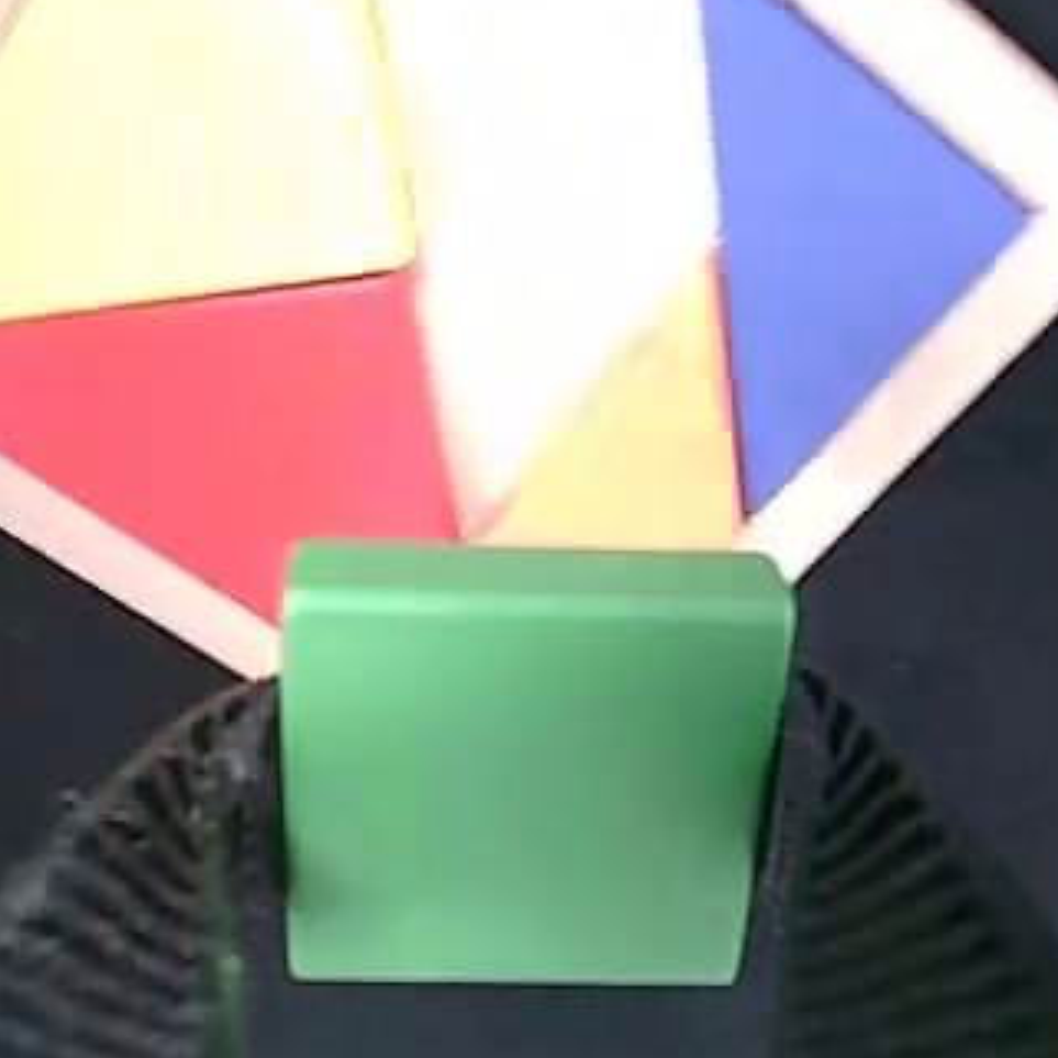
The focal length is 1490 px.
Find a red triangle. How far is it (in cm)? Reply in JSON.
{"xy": [163, 407], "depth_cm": 18.4}
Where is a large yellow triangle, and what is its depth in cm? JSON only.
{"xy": [163, 74], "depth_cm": 16.5}
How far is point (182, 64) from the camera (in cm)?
16.5
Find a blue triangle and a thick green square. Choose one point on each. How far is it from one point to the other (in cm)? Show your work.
Blue triangle: pixel (822, 205), depth ≈ 16.9 cm
Thick green square: pixel (525, 766), depth ≈ 11.9 cm
Difference in the image plane ≈ 6.4 cm
Depth difference = 16.9 - 11.9 = 5.0 cm
Distance = √(difference in the image plane² + depth difference²) = √(6.4² + 5.0²) = 8.1 cm
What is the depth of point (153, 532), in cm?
19.2
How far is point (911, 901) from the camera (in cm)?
10.1
